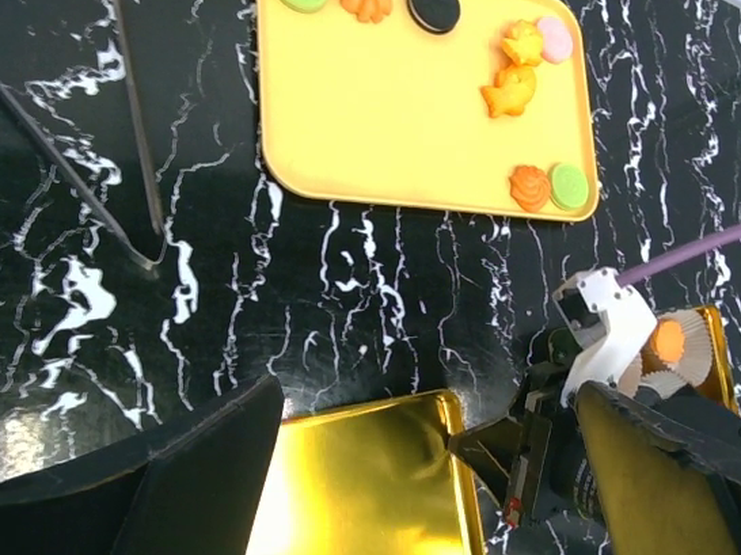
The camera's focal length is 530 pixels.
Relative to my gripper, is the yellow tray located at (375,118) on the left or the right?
Left.
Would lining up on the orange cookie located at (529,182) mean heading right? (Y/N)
Y.
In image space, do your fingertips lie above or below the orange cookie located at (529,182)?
Below.
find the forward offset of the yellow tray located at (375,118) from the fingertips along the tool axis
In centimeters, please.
Around 30.3 centimeters.
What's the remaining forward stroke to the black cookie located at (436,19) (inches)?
Around 15.5 inches.
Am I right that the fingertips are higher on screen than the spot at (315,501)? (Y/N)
Y.
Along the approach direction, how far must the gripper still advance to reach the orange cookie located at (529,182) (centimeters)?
Around 30.9 centimeters.
